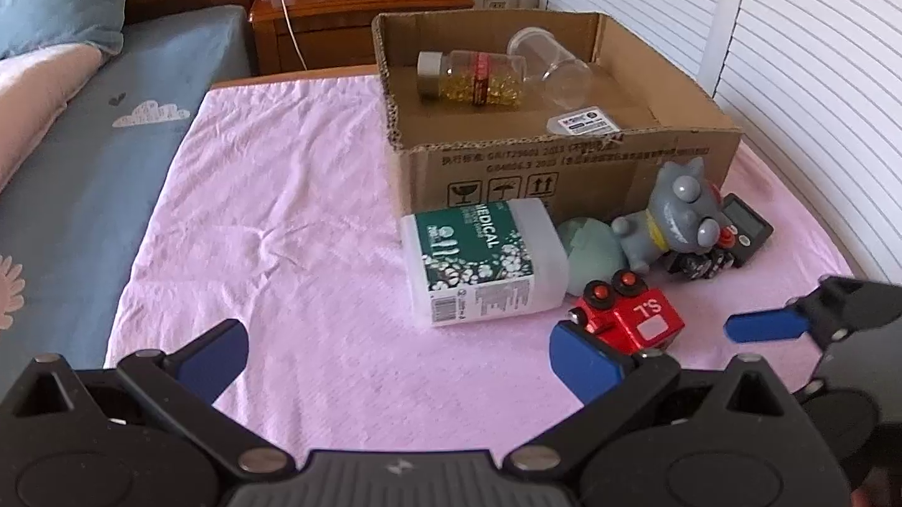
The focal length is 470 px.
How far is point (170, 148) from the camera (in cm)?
54.9
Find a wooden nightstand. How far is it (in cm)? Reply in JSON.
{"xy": [361, 9], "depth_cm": 88.9}
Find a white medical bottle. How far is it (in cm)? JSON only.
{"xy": [483, 260], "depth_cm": 23.3}
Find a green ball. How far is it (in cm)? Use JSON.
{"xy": [591, 254], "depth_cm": 25.8}
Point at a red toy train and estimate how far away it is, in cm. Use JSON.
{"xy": [629, 316], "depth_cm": 21.8}
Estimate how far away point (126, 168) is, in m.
0.52
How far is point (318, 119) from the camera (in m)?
0.41
